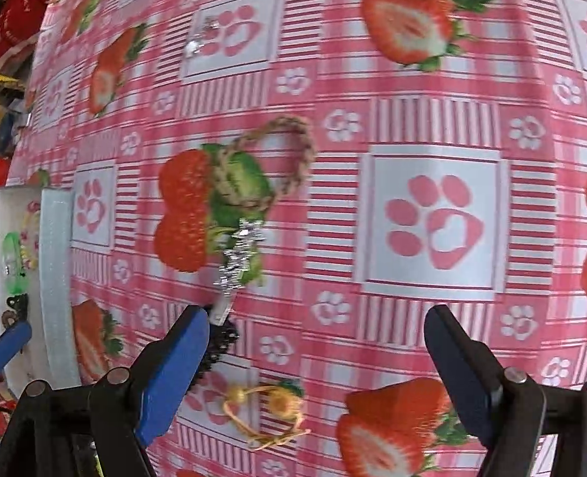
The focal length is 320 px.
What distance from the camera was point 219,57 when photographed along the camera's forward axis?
0.607 feet

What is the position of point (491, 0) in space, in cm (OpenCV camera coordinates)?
(11.4, -13.9, 12.1)

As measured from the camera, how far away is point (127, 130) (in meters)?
0.214

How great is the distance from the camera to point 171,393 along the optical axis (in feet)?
0.264

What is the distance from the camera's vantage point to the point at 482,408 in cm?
6.2

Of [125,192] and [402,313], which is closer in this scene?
[402,313]

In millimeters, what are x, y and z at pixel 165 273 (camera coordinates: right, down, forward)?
(-85, 23, 200)

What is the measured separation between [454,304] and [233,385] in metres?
0.138

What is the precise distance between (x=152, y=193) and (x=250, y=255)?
0.088 metres

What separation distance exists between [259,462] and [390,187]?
0.645 ft

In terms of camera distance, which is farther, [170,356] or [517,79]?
[517,79]

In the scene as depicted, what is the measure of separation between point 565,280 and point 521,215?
4.3cm

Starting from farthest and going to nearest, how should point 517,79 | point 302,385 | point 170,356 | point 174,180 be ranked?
point 174,180
point 302,385
point 517,79
point 170,356

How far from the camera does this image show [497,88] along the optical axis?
0.416 ft

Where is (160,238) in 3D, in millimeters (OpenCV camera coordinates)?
(-89, 1, 201)

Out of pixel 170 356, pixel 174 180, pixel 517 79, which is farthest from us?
pixel 174 180

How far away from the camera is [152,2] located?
213mm

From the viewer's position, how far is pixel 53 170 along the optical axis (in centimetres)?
26.3

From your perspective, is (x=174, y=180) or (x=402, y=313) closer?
(x=402, y=313)

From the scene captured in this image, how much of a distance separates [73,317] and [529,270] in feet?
1.164

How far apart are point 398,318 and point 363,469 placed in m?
0.102

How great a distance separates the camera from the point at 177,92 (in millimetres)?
197

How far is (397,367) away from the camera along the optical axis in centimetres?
14.9
